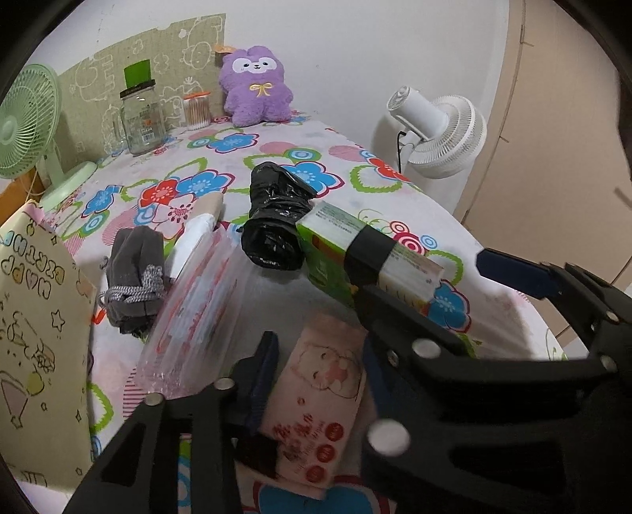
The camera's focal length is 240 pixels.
Input: I'd like to know the distance between the surface at (158, 333) and the surface at (357, 484). Report lengths in mm. A rough figure will do.
Output: 120
Input: Depth estimate for the surface at (357, 484), please. Report lengths in mm. A rough figure will do.
Output: 82
Input: How far back from the lens is the surface at (246, 297) in mm? A rough figure will do.
Output: 145
Input: What depth would a depth sensor at the camera report for the surface at (334, 265) in mm? A rough figure will do.
Output: 120
Input: Need depth of the surface at (158, 333) from the camera. Report lengths in mm. A rough figure will do.
Output: 98
Input: Please tell me the depth of the surface at (270, 302) as seen from the camera. Report lengths in mm. A rough figure will do.
Output: 145
